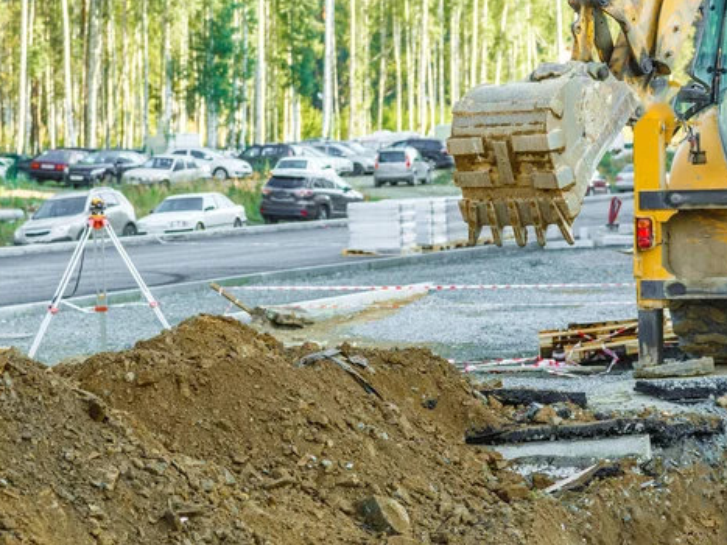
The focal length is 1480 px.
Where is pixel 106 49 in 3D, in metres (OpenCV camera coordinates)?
(-12.78, -11.11, 73.80)

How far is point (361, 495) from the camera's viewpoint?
6.76 m

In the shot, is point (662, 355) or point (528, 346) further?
point (528, 346)

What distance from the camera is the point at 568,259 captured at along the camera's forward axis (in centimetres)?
2559

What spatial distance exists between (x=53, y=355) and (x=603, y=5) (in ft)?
26.7

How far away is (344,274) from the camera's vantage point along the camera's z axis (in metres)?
23.6

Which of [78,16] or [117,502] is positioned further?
[78,16]

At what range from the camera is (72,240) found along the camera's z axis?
3225cm

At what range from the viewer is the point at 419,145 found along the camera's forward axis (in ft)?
222

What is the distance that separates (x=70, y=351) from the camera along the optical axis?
14.5 metres

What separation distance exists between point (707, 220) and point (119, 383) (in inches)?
215

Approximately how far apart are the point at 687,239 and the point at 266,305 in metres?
7.35

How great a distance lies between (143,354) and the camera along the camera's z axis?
776 cm

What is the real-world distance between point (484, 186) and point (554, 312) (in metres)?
9.73

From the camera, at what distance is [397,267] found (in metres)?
25.1

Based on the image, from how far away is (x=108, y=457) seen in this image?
609 cm

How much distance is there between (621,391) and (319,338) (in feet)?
17.1

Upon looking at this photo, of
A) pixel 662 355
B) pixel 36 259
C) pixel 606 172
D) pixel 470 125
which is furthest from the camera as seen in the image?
pixel 606 172

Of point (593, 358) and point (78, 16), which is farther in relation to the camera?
point (78, 16)

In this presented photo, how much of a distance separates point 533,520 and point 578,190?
161 cm

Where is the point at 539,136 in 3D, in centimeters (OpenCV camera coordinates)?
(83, -64, 698)

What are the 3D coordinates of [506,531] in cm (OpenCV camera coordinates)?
(63, 114, 656)

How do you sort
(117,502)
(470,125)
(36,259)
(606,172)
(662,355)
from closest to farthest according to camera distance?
1. (117,502)
2. (470,125)
3. (662,355)
4. (36,259)
5. (606,172)
